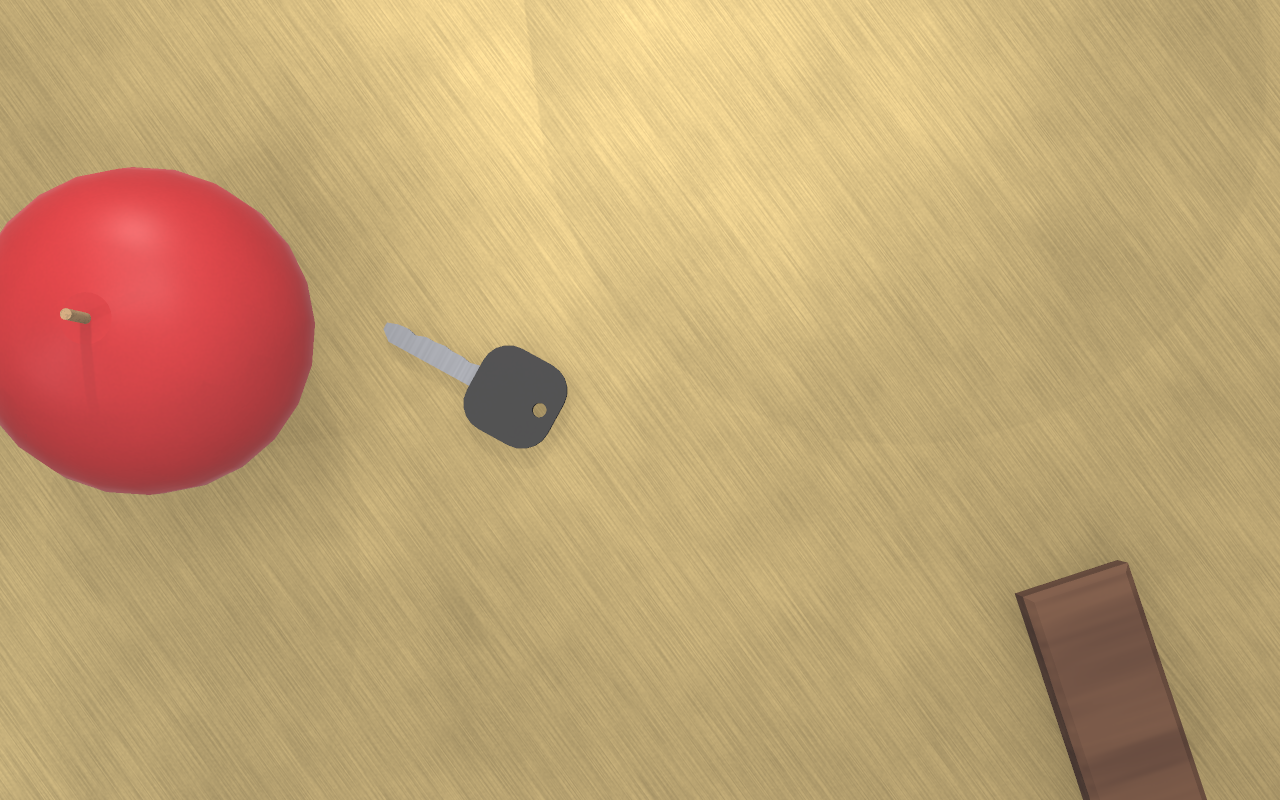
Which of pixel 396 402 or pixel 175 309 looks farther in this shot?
pixel 396 402

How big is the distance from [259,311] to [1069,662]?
0.751 feet

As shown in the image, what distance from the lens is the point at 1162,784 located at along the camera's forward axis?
35.5 cm

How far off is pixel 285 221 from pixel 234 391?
0.260 ft

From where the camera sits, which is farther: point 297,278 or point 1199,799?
point 1199,799

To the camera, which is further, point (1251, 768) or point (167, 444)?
point (1251, 768)

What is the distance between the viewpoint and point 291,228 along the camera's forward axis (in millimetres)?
372

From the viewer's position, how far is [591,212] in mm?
372

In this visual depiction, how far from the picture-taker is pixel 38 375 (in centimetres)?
29.8

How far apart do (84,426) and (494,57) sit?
0.152 meters

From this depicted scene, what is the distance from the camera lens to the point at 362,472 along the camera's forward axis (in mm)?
370

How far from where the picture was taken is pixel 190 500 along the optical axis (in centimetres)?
37.0

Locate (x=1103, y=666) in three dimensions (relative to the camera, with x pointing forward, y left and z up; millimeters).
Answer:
(356, -125, -72)

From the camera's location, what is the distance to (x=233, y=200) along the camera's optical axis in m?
0.326

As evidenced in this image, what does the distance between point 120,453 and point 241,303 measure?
4.4 cm

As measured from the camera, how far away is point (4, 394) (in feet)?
0.998

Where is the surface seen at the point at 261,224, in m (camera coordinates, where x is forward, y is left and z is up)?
(0.327, 0.094, 0.043)
